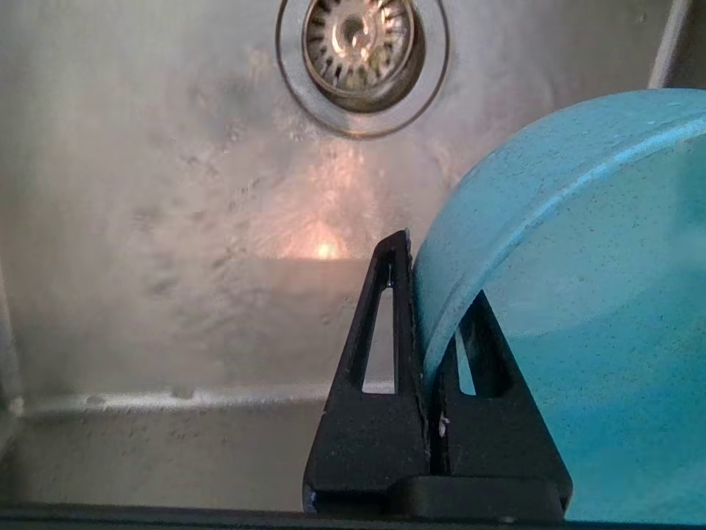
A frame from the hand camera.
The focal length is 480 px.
Q1. What's the z-distance of the spot at (701, 305) from the camera? In millimeters, please. Just the number.
A1. 168

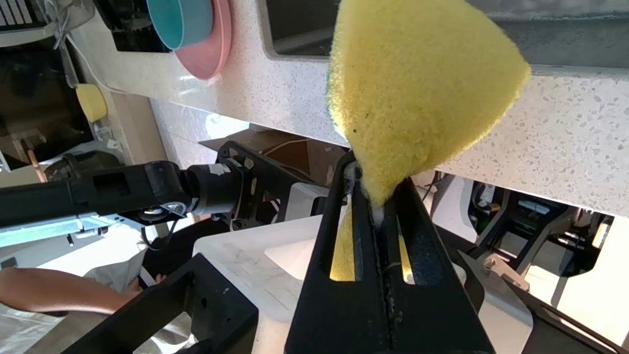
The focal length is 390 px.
Q2. What's the z-distance of the spot at (580, 129) from the camera? In millimeters, please. Just the number.
A2. 270

